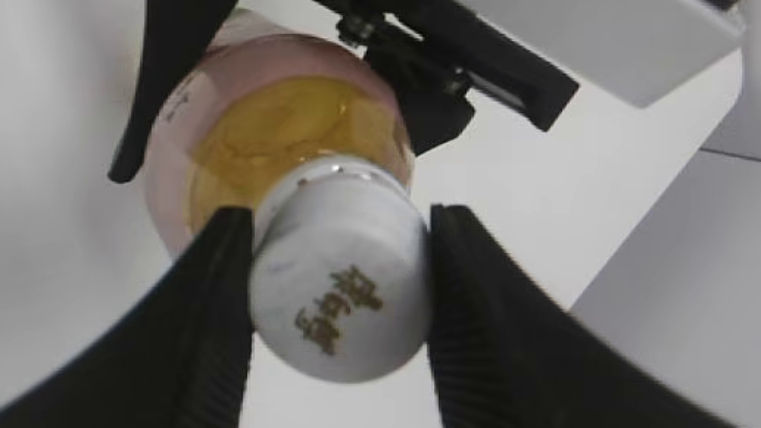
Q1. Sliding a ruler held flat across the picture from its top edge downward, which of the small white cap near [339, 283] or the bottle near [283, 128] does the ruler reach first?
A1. the bottle

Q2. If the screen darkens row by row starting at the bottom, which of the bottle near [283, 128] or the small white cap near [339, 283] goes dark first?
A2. the small white cap

